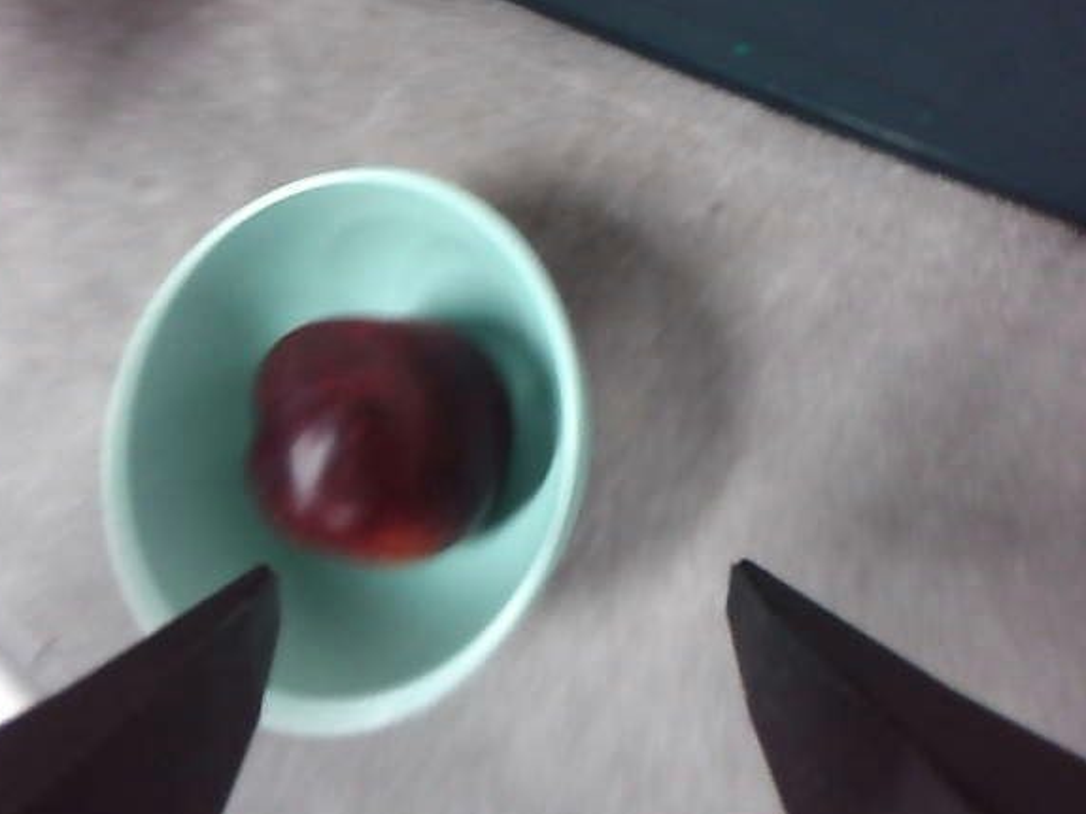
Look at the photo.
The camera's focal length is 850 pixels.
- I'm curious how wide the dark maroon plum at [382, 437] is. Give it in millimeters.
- 59 mm
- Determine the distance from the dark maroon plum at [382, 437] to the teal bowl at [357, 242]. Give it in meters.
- Close to 0.060 m.
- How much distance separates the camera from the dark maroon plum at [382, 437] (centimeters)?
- Depth: 18.2 cm.
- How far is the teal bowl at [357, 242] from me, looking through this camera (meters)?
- 0.217 m or so.
